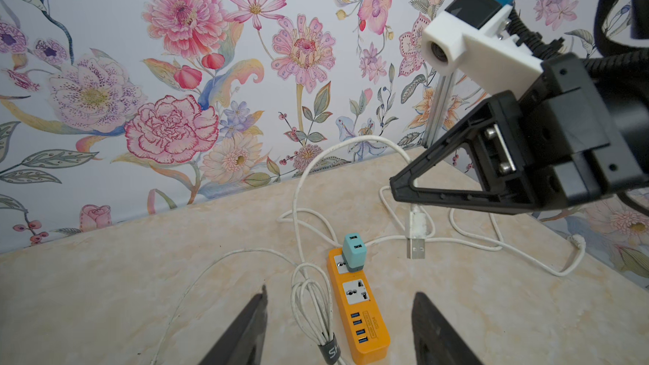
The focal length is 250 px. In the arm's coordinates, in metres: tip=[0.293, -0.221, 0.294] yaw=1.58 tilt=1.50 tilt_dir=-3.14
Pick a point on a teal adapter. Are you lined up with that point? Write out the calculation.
Teal adapter: pixel (353, 251)
Going straight down, the gripper lands: below the picture
Error right in the picture ≈ 0.039 m
Error up in the picture ≈ 0.211 m
Picture right, in the arm's axes = (cos(yaw), sin(yaw)) = (cos(1.58), sin(1.58)) = (-0.009, 1.000)
Picture up, in the arm's axes = (-sin(yaw), cos(yaw)) = (-1.000, -0.009)
Move = error right × picture right + error up × picture up = 0.039 × (-0.009, 1.000) + 0.211 × (-1.000, -0.009) = (-0.211, 0.037) m
New position = tip + move = (0.293, -0.221) + (-0.211, 0.037) = (0.082, -0.184) m
Distance to move = √((-0.211)² + 0.037²) = 0.214 m
Lined up (within 0.02 m)? 0.214 ≥ 0.02, so no
